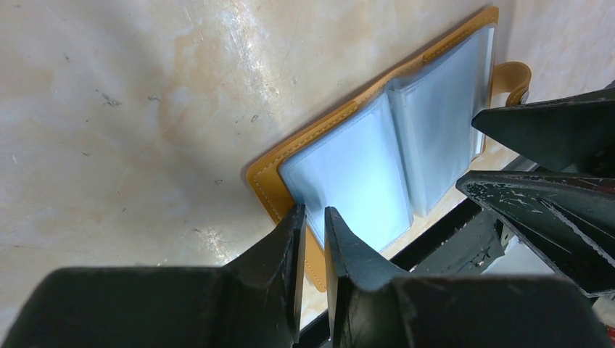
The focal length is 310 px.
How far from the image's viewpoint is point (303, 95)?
0.418 ft

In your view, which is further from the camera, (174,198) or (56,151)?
(174,198)

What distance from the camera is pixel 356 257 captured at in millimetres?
85

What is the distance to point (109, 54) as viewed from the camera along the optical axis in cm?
8.6

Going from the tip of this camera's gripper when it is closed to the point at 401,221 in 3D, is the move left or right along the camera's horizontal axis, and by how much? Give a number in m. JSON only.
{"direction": "right", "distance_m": 0.055}

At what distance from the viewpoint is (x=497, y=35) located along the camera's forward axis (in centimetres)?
18.3

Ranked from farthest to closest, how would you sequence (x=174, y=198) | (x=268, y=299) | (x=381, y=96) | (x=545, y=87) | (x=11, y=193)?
(x=545, y=87), (x=381, y=96), (x=174, y=198), (x=11, y=193), (x=268, y=299)

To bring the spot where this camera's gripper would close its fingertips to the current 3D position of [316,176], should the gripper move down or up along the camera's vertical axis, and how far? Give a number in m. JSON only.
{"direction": "up", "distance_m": 0.018}

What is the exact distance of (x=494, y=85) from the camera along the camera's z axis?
0.193 m

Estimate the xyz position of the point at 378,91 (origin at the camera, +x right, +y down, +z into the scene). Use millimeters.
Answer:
(30, -38, 146)

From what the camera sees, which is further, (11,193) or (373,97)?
(373,97)

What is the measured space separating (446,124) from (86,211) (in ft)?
0.558

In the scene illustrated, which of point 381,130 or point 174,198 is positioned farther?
point 381,130

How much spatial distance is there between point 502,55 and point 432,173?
89mm

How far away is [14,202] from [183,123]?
0.052 meters

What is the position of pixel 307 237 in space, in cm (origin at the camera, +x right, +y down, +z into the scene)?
(-0.2, 3.2, 15.9)

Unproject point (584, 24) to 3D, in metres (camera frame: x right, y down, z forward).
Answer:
(0.209, -0.115, 0.239)

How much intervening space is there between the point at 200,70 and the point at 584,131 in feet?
0.639

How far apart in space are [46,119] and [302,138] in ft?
0.275

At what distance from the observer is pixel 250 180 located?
0.424 ft

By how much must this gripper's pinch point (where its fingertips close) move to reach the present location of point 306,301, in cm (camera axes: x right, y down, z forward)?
(-0.4, 6.0, 4.6)

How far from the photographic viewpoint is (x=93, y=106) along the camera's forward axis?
9.0 cm

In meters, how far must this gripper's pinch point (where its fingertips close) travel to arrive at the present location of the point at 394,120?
0.062

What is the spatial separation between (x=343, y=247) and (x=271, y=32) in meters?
0.076

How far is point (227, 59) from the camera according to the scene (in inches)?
4.12

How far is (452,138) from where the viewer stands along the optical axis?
0.606 ft

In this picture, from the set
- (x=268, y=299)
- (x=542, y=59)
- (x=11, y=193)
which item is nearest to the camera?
(x=268, y=299)
